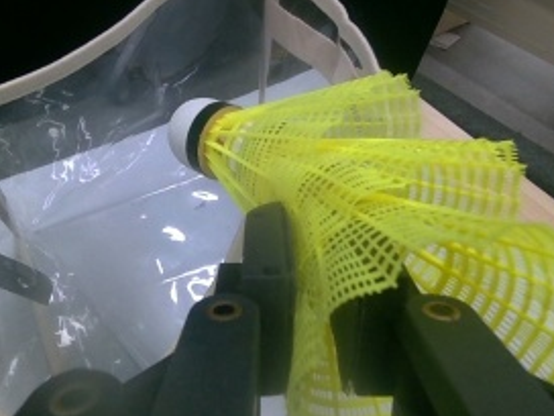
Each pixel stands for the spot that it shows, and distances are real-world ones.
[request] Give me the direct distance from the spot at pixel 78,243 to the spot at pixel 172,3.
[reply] Approximately 8.7 inches.
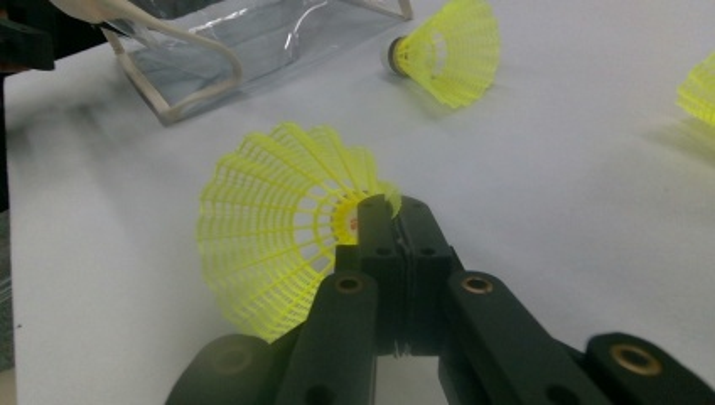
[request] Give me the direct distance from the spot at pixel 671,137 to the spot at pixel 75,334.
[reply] Approximately 12.0 inches.
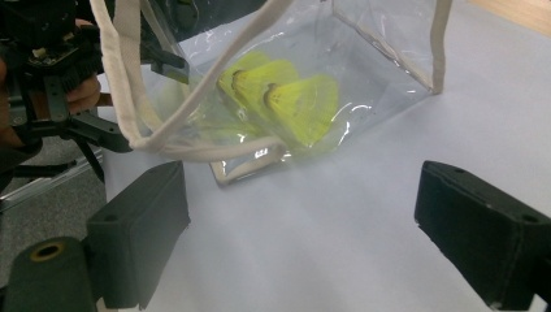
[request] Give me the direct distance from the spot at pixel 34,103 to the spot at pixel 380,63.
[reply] Approximately 13.1 inches.
